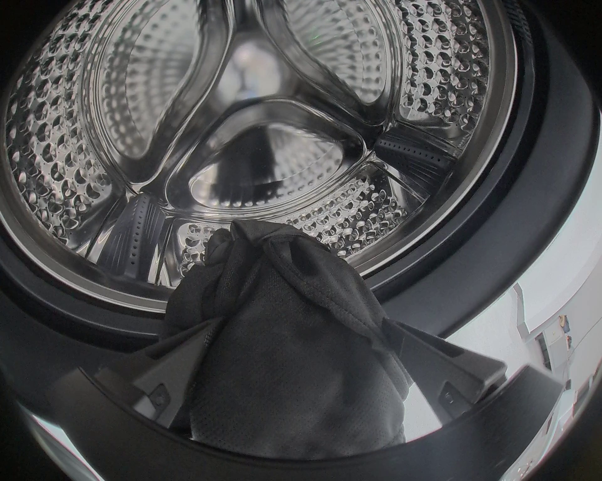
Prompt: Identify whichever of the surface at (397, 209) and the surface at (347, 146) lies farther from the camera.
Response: surface at (347, 146)

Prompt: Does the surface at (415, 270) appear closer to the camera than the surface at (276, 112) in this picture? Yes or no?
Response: Yes

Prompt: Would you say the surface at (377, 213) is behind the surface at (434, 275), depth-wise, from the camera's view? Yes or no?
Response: Yes

